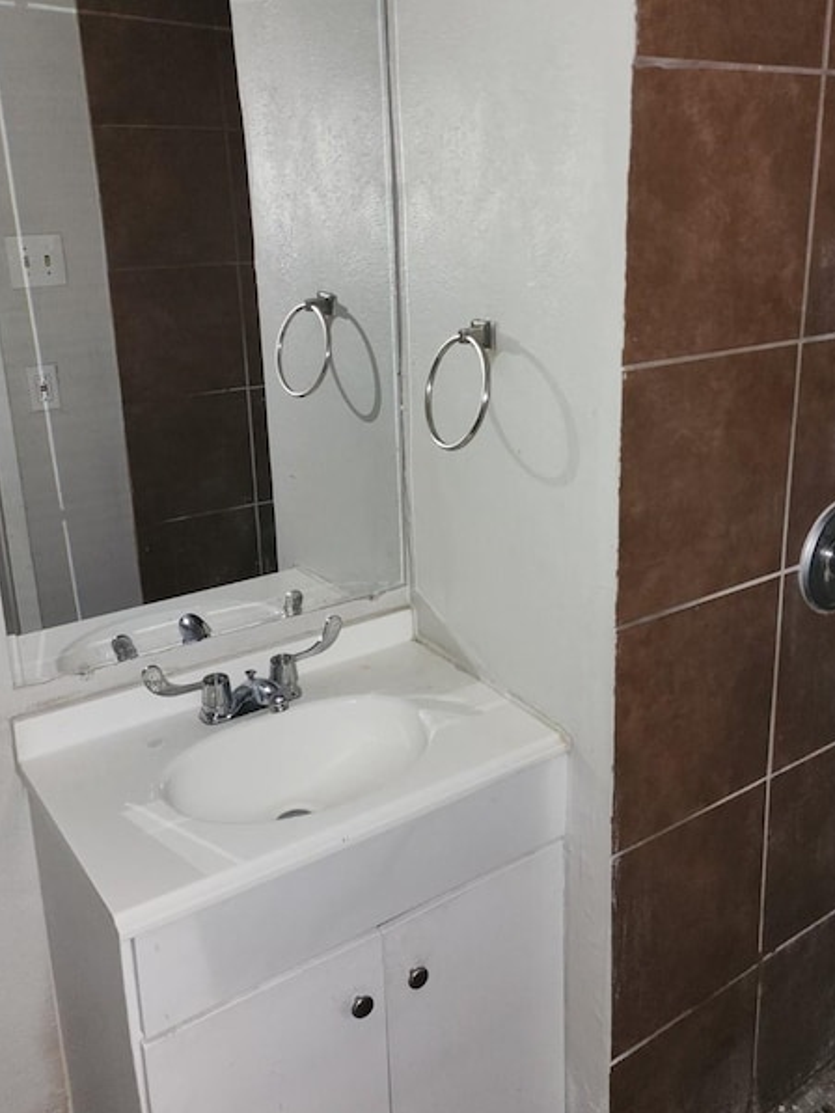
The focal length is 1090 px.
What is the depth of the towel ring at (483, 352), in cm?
140.3
